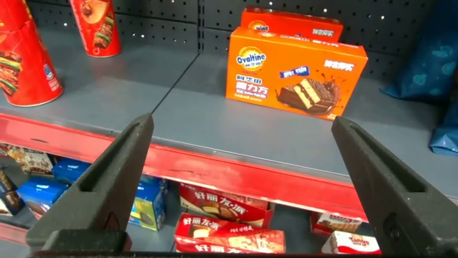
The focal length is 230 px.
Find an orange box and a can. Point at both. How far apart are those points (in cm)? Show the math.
Orange box: at (293, 74), depth: about 32.0 cm
Can: at (93, 11), depth: about 40.8 cm
Gap in the image plane: about 35.4 cm
Depth gap = 40.8 - 32.0 = 8.8 cm
Straight-line distance = sqrt(gap in the image plane^2 + depth gap^2) = sqrt(35.4^2 + 8.8^2) = 36.5 cm
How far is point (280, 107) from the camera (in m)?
0.351
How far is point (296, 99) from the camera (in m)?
0.340
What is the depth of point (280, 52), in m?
0.307
